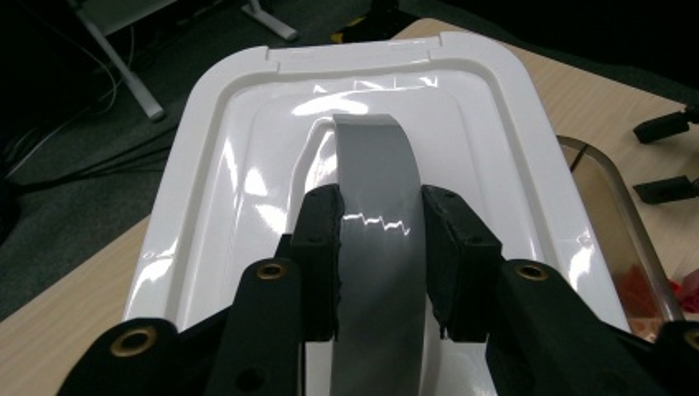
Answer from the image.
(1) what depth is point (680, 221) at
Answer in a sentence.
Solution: The estimated depth of point (680, 221) from the camera is 0.335 m.
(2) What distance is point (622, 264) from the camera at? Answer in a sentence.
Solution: In camera coordinates, point (622, 264) has a depth of 0.215 m.
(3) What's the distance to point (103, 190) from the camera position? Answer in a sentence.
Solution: From the lens, point (103, 190) is about 1.409 m away.
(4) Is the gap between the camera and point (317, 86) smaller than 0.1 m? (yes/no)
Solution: no
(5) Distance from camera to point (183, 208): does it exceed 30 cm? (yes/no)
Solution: no
